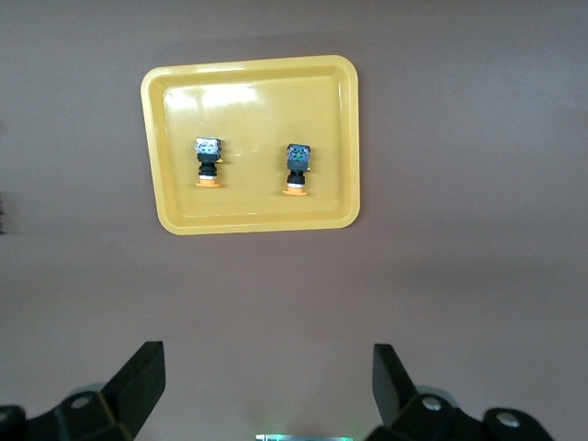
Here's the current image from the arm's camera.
the spot at 27,373 depth estimate: 70.3 centimeters
the spot at 412,73 camera distance: 55.2 centimeters
measured depth of the spot at 398,185: 59.0 centimeters
